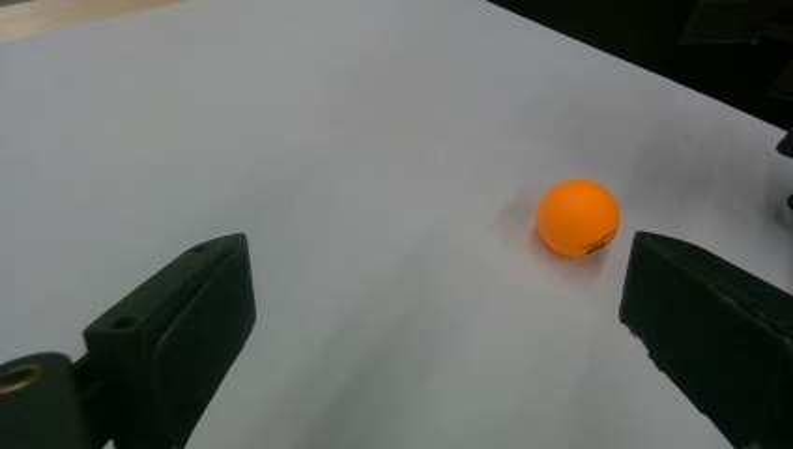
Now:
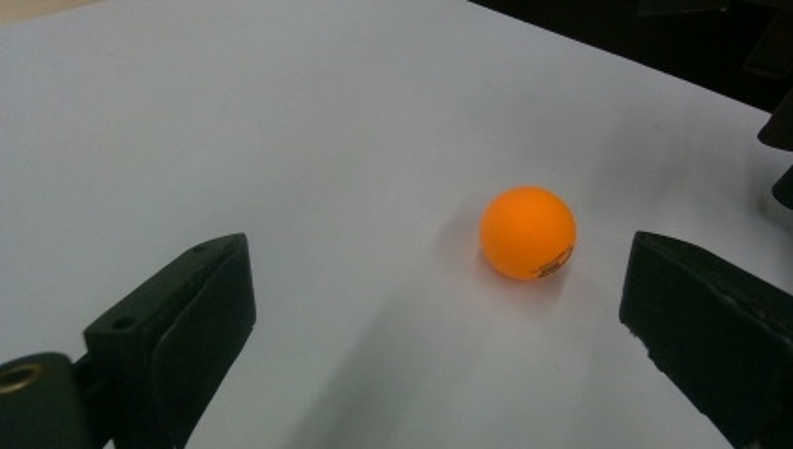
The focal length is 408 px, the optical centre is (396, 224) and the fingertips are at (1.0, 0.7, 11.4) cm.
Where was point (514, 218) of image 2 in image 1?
[569, 203]
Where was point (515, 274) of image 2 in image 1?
[565, 250]
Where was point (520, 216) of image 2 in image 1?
[572, 202]
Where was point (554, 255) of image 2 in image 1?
[600, 236]
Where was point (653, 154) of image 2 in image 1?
[683, 162]
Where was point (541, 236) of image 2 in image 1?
[589, 220]
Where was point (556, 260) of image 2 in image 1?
[602, 240]
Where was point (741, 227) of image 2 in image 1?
[759, 232]
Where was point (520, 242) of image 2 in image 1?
[574, 222]
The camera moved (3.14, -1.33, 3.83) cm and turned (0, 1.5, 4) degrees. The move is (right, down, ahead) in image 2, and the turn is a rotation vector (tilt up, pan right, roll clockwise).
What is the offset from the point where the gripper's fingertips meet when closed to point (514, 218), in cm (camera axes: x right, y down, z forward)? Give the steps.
Match in image 1: (569, 203)
Lens distortion: small
Without the rotation = (569, 203) rotated by (0, -1.5, -4) degrees = (555, 192)
Shift in x = 555 − 514 = 41 px
Pixels from centre = 555 − 396 = 159 px
Depth = (focal length × move right − pixels from centre × move ahead) / shift = (408 × 3.14 − 159 × 3.83) / 41 = (1281.12 − 608.97) / 41 = 672.15 / 41 = 16.4 cm
Right of the camera = (x − centre x) × depth / focal length = (514 − 396) × 16.4 / 408 = 4.7 cm
Down from the camera = (y − centre y) × depth / focal length = (218 − 224) × 16.4 / 408 = -0.2 cm
From the fingertips = (right, down, depth) − fingertips = (4.7, -0.2, 16.4) − (1.0, 0.7, 11.4) = (3.7, -0.9, 5.0) cm
Between the fingers? no
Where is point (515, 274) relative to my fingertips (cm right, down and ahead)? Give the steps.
Match in image 1: (565, 250)
Lens distortion: small
Without the rotation = (565, 250) rotated by (0, -1.5, -4) degrees = (554, 238)
Shift in x = 554 − 515 = 39 px
Pixels from centre = 554 − 396 = 158 px
Depth = (focal length × move right − pixels from centre × move ahead) / shift = (408 × 3.14 − 158 × 3.83) / 39 = (1281.12 − 605.14) / 39 = 675.98 / 39 = 17.3 cm
Right of the camera = (x − centre x) × depth / focal length = (515 − 396) × 17.3 / 408 = 5.0 cm
Down from the camera = (y − centre y) × depth / focal length = (274 − 224) × 17.3 / 408 = 2.1 cm
From the fingertips = (right, down, depth) − fingertips = (5.0, 2.1, 17.3) − (1.0, 0.7, 11.4) = (4.0, 1.4, 5.9) cm
Between the fingers? no
